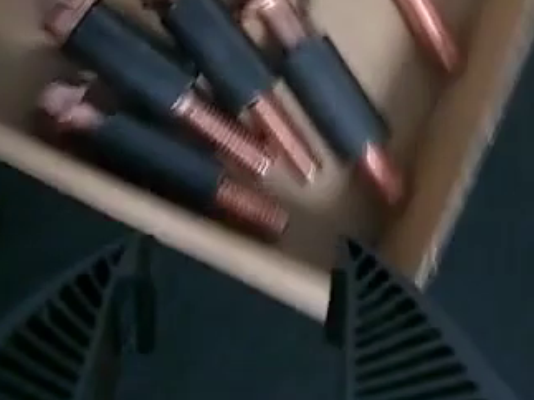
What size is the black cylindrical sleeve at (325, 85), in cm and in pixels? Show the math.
Actual size ≈ 3.4 cm
Edge pixels: (299, 46), (365, 145)
Size in pixels = √((365 - 299)² + (145 - 46)²) = 119 px
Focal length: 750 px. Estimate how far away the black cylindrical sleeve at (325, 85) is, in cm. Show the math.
Distance = focal length × actual size / size in pixels = 750 × 3.4 / 119 = 21.4 cm
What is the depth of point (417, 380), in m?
0.094
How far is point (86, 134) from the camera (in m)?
0.211
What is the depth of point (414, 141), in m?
0.227
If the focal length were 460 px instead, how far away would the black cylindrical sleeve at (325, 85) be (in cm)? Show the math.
Distance = focal length × actual size / size in pixels = 460 × 3.4 / 119 = 13.1 cm
